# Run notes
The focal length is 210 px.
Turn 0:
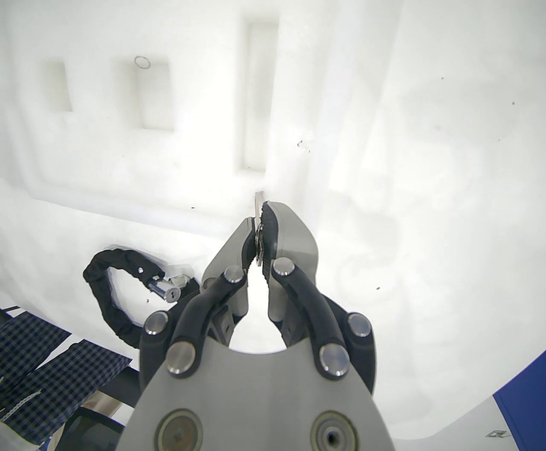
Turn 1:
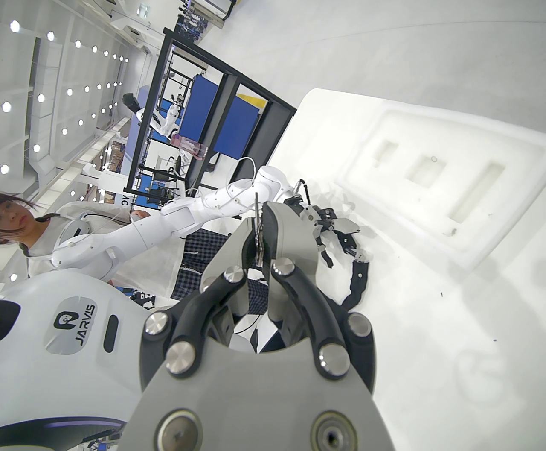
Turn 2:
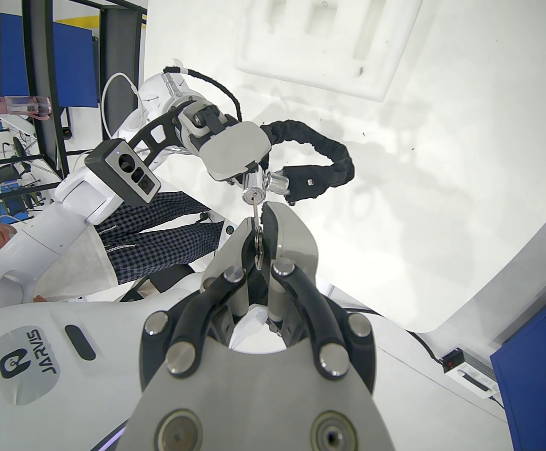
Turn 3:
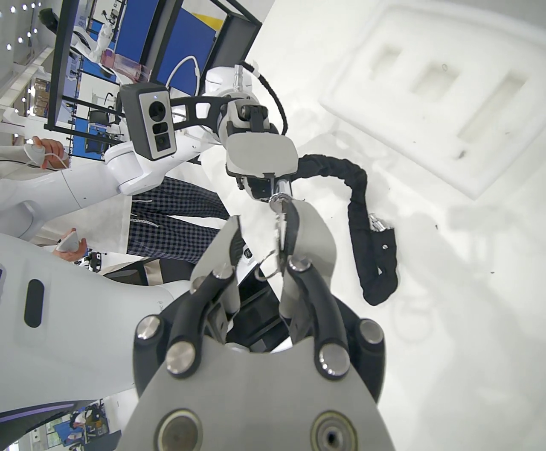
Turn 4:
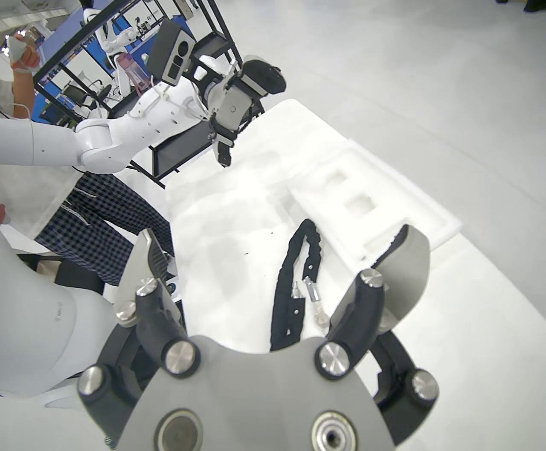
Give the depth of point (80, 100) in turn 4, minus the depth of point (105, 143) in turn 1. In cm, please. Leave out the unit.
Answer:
-222.9
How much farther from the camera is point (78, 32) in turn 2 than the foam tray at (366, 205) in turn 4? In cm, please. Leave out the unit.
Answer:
89.1
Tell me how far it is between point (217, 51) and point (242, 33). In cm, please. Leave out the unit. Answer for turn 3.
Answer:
24.0
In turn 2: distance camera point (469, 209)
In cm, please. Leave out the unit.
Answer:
32.5
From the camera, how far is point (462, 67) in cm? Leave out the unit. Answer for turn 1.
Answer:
84.7
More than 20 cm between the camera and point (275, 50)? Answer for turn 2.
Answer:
yes
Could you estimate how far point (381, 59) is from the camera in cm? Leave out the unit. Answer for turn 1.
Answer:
122.6
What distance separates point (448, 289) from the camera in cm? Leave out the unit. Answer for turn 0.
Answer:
19.9
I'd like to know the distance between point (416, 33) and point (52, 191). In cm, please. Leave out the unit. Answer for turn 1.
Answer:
669.8
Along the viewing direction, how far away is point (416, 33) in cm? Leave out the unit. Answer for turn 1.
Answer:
106.1
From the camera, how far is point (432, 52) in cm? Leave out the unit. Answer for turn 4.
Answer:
143.7
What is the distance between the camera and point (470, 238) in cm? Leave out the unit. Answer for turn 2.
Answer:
33.5
